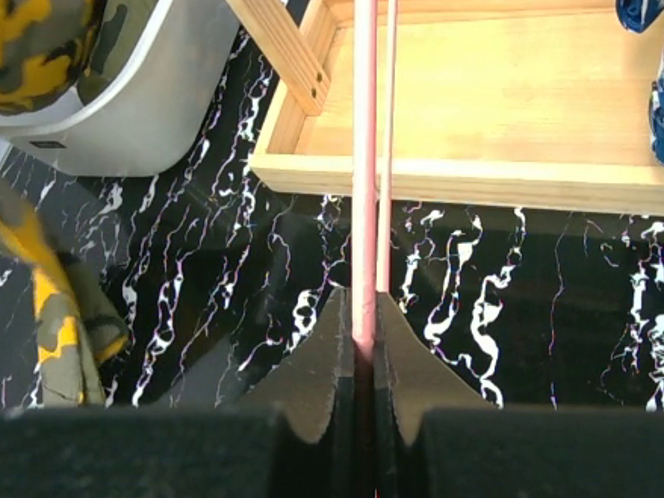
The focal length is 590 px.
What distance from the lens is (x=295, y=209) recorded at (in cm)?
62.0

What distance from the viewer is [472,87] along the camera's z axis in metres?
0.587

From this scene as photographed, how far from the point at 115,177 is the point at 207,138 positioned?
133 mm

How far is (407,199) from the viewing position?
56.7 cm

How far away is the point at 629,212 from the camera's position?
476 mm

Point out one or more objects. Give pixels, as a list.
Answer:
- hanger [368, 84]

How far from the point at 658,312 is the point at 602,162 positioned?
13.9 centimetres

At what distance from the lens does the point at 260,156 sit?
59.7 centimetres

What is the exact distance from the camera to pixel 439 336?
503 mm

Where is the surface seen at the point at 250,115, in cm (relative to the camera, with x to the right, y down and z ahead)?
(-9.6, -15.8, 70.4)

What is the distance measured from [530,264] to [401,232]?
0.124 metres

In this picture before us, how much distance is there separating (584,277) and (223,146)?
430 mm

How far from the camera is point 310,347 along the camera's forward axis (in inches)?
4.16

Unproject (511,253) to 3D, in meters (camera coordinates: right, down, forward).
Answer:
(0.157, 0.004, 0.507)

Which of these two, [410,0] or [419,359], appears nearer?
[419,359]

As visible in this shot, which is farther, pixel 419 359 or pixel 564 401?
pixel 564 401

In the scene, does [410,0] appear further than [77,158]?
No

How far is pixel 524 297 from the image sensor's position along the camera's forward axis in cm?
48.7
